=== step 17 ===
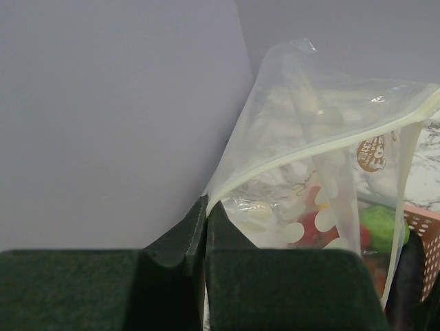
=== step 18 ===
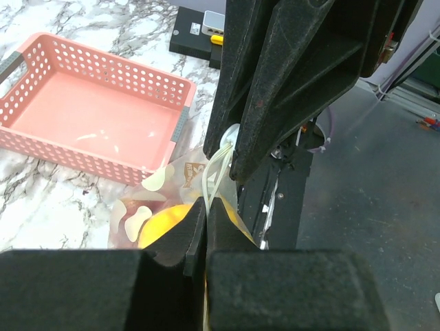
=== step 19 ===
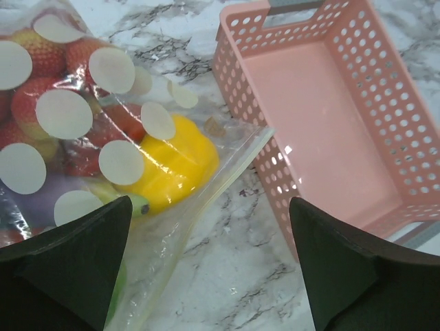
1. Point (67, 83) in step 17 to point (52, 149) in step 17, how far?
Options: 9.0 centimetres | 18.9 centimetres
9.0 centimetres
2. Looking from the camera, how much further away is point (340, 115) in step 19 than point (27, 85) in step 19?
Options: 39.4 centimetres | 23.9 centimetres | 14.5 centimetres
23.9 centimetres
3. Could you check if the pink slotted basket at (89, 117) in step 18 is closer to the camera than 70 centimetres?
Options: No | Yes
Yes
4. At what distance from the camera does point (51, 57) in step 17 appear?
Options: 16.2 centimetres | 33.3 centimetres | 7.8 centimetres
33.3 centimetres
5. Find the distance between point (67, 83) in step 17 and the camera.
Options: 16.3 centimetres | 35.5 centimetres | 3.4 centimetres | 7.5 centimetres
35.5 centimetres
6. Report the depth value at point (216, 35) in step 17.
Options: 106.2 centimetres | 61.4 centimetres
61.4 centimetres
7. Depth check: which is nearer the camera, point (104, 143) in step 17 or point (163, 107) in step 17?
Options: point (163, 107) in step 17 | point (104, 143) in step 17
point (104, 143) in step 17
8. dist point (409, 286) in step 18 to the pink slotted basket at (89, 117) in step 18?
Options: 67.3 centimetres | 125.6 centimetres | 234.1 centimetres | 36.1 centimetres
67.3 centimetres
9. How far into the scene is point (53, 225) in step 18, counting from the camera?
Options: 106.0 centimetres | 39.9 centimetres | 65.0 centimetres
39.9 centimetres
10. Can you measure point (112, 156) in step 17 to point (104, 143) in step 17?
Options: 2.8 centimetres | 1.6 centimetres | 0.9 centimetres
2.8 centimetres
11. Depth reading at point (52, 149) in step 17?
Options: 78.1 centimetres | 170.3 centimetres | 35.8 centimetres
35.8 centimetres
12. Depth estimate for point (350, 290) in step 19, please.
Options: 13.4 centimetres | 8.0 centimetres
8.0 centimetres
